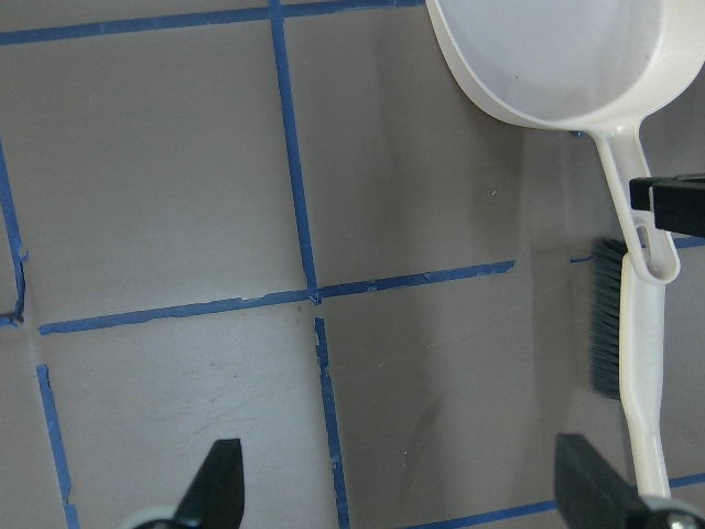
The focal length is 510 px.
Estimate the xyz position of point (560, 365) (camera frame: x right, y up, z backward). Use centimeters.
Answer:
(19.2, -9.3, -48.0)

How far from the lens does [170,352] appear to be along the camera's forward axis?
446 millimetres

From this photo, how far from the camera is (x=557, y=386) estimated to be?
0.483 meters

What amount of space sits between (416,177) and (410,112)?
5.6 centimetres

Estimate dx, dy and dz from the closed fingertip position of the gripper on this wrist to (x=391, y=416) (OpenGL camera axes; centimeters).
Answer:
(2.1, -8.0, -31.1)

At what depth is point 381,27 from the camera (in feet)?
1.420

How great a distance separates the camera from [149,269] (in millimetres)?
437

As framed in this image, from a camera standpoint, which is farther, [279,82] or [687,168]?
[687,168]

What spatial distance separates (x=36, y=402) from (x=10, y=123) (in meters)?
0.235

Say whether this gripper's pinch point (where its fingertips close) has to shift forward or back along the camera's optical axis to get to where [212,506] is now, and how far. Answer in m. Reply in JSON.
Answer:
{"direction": "back", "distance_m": 0.043}

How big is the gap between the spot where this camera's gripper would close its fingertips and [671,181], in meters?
0.255

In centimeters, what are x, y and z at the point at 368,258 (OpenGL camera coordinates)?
(1.2, 0.7, -45.3)

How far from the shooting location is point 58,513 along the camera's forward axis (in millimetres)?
452

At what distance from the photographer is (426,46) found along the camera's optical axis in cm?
43.8

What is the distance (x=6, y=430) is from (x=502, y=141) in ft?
1.646

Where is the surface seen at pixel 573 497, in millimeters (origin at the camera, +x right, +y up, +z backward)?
(57, -61, -134)

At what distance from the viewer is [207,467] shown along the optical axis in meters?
0.127

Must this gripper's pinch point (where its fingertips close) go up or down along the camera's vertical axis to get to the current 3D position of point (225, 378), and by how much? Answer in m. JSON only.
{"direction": "down", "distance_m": 0.042}

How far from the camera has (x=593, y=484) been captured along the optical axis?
12.1 centimetres

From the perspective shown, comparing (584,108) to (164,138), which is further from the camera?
(584,108)

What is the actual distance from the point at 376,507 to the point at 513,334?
207 mm

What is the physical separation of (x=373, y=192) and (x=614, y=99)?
232mm

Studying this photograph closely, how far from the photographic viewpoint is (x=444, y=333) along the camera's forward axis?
46.7cm

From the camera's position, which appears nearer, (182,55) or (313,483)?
(182,55)

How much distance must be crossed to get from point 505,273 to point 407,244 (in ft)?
0.311
